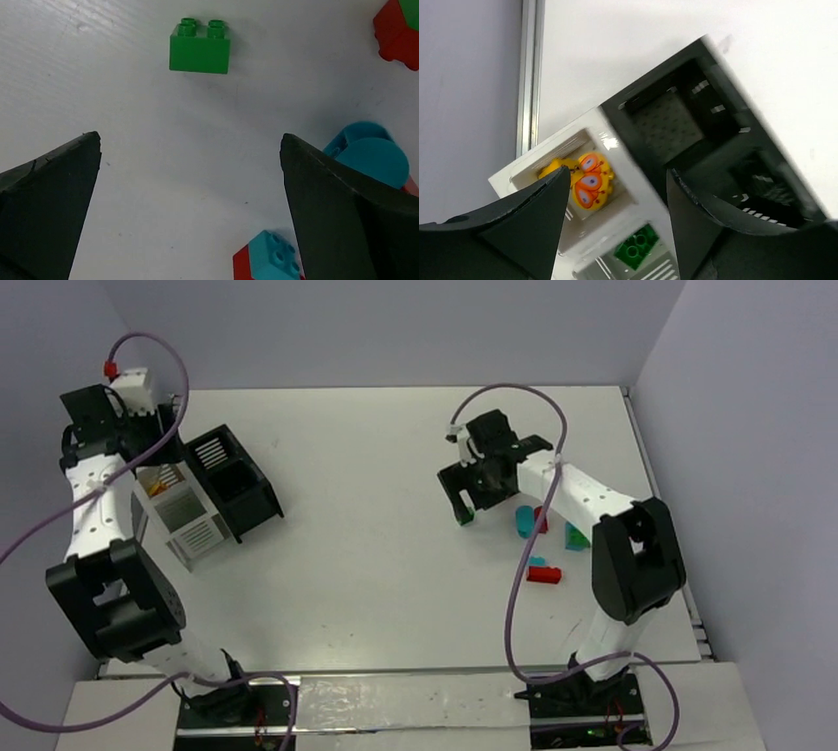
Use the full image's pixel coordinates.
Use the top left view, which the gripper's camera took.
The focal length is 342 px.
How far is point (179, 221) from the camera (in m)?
0.266
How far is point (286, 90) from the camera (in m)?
0.218
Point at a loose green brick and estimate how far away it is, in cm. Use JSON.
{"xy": [200, 49], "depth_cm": 17.8}
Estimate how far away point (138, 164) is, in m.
0.246
